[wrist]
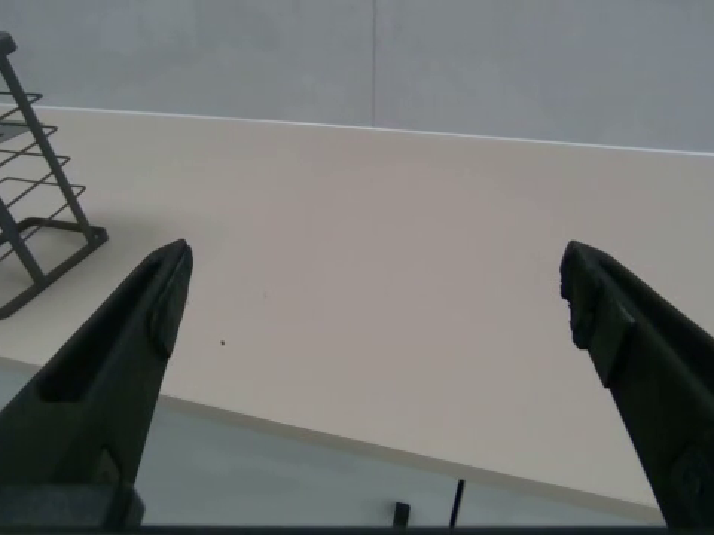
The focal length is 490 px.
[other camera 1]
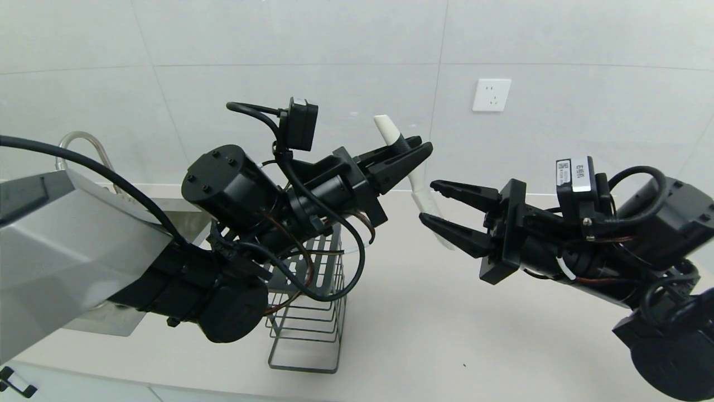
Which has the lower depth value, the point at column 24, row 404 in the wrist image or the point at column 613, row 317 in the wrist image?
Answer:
The point at column 24, row 404 in the wrist image.
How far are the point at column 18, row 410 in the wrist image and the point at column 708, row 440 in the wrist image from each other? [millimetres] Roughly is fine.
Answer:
About 100 mm.
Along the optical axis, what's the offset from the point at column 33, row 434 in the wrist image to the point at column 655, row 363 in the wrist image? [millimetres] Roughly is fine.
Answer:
About 21 mm.
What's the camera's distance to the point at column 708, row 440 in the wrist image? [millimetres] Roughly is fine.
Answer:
About 72 mm.
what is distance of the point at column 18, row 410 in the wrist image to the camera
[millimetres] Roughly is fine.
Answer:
About 69 mm.
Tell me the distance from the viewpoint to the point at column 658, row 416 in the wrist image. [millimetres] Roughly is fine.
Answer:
About 85 mm.
